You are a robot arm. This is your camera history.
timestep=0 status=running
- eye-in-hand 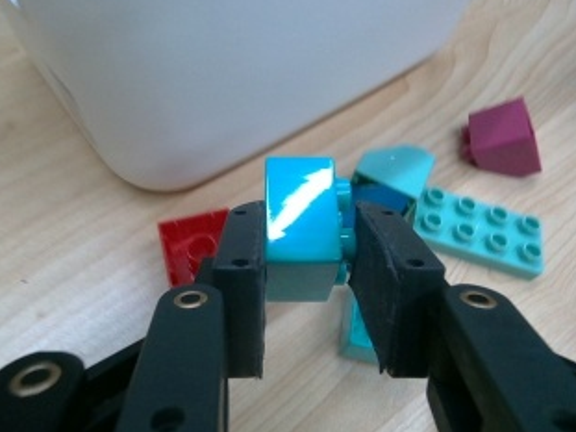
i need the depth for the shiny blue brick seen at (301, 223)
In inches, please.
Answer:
4
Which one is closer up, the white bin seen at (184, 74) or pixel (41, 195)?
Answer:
white bin seen at (184, 74)
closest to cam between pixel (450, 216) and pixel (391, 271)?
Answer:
pixel (391, 271)
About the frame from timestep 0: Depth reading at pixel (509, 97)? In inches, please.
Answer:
11
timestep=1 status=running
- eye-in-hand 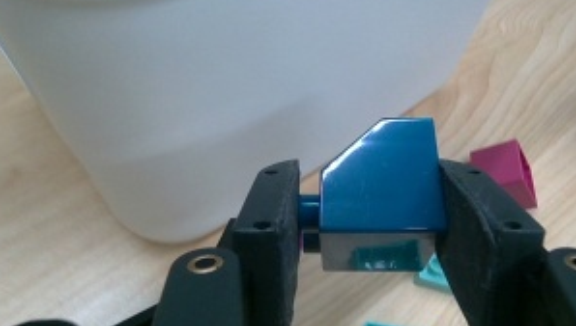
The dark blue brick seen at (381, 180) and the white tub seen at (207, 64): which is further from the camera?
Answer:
white tub
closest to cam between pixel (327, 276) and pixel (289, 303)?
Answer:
pixel (289, 303)
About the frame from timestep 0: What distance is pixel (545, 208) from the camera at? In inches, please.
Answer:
9
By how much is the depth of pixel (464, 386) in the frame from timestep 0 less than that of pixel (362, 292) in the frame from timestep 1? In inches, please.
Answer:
6
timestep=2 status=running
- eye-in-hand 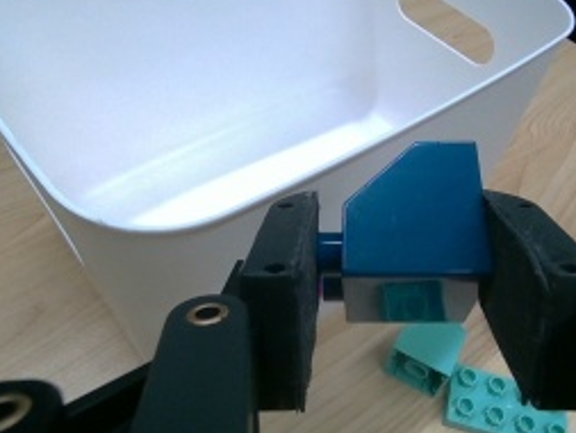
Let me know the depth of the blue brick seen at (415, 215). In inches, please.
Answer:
4
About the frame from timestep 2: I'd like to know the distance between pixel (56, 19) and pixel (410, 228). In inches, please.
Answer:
9
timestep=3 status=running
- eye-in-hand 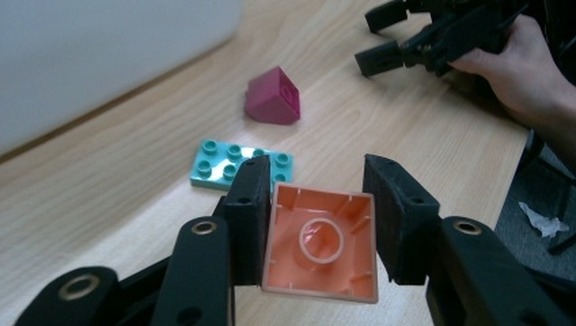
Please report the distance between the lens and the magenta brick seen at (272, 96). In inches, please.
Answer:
8
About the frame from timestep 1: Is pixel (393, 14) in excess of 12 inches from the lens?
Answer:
no
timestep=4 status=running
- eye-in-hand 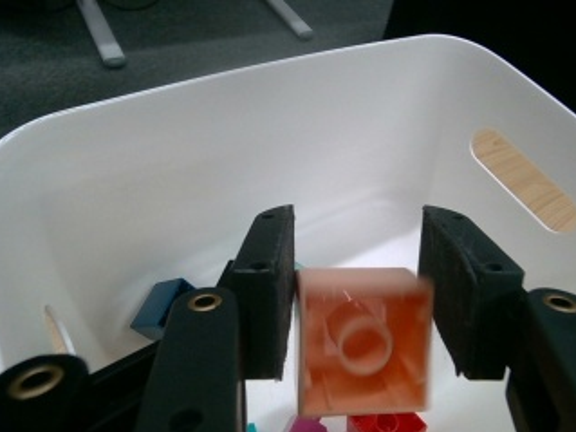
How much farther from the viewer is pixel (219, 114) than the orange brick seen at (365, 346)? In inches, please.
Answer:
4
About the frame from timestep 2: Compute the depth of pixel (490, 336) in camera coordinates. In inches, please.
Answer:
11
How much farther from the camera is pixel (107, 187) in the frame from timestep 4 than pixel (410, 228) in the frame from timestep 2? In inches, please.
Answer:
3
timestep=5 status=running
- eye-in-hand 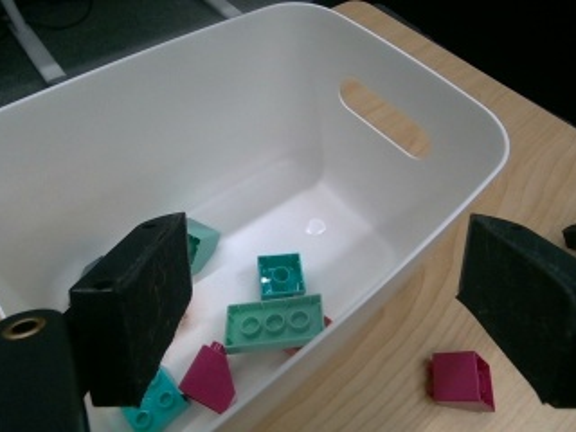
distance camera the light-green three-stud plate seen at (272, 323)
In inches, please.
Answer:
10
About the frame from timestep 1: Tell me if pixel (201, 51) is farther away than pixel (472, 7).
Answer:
no
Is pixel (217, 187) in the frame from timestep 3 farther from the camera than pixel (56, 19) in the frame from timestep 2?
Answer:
no
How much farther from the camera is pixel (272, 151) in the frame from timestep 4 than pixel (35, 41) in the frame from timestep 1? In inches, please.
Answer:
5
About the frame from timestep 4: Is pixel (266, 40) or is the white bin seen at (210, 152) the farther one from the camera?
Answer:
pixel (266, 40)
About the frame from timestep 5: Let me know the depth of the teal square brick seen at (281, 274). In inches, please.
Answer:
11
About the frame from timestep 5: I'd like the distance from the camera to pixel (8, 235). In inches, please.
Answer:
9
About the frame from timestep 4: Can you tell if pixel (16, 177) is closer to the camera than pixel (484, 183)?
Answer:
yes
